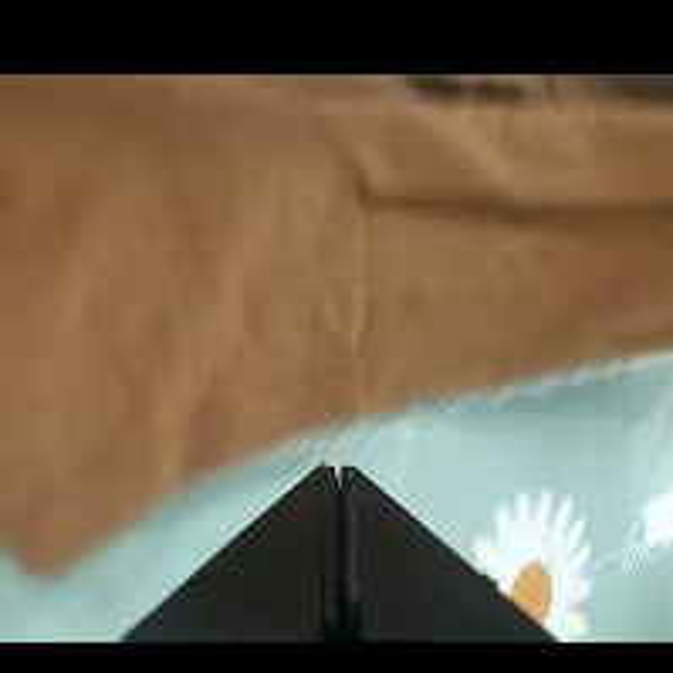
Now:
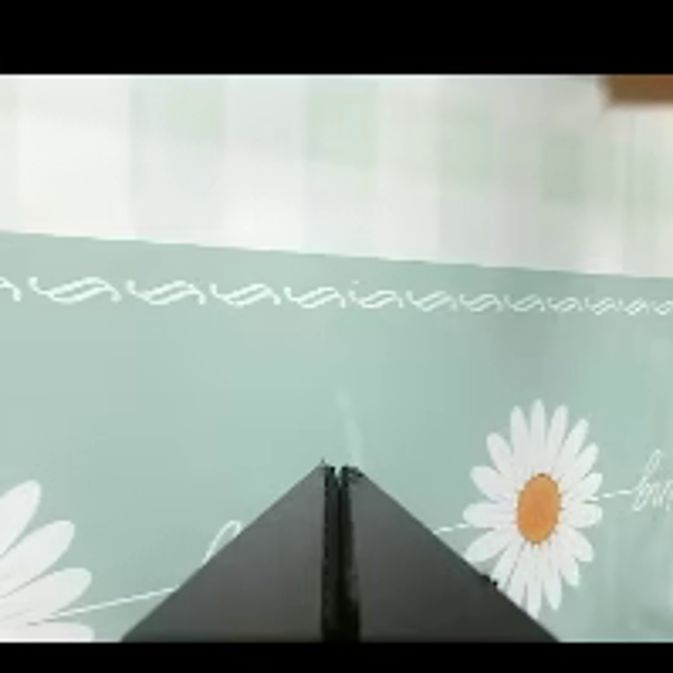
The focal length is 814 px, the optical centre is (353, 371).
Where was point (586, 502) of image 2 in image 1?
[577, 577]
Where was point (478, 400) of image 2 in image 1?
[464, 508]
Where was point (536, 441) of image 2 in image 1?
[524, 532]
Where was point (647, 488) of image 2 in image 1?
[634, 547]
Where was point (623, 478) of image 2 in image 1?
[611, 544]
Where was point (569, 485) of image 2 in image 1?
[559, 565]
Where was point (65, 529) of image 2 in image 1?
out of view
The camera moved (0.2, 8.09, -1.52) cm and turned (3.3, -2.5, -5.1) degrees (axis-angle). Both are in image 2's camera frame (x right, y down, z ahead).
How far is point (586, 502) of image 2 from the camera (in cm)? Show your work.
Match in image 1: (577, 577)
Lens distortion: small
With the camera's turn undone = (577, 577) rotated by (-3.3, 2.5, 5.1) degrees = (598, 652)
Shift in y = 652 − 502 = 150 px
Pixels from centre = 652 − 371 = 281 px
Depth = (focal length × move down − pixels from centre × move ahead) / shift = (814 × 8.09 − 281 × (-1.52)) / 150 = (6585.26 − (-427.12)) / 150 = 7012.38 / 150 = 46.7 cm
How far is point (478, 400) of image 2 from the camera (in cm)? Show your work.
Match in image 1: (464, 508)
Lens distortion: small
With the camera's turn undone = (464, 508) rotated by (-3.3, 2.5, 5.1) degrees = (487, 569)
Shift in y = 569 − 400 = 169 px
Pixels from centre = 569 − 371 = 198 px
Depth = (focal length × move down − pixels from centre × move ahead) / shift = (814 × 8.09 − 198 × (-1.52)) / 169 = (6585.26 − (-300.96)) / 169 = 6886.22 / 169 = 40.7 cm
